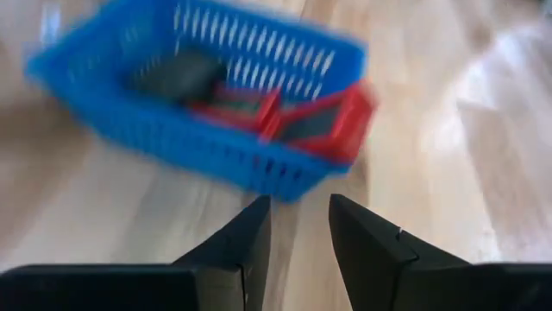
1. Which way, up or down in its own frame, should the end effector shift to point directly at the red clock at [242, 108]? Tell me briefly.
Shift up.
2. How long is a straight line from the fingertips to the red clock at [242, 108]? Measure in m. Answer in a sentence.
The gap between the jaw tips and the red clock at [242, 108] is about 0.095 m.
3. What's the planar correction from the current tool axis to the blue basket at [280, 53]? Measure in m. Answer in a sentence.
The gripper should go 0.008 m to the left and 0.058 m up.
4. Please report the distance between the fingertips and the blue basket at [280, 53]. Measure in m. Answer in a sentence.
The Euclidean distance from the gripper fingertips to the blue basket is 0.128 m.
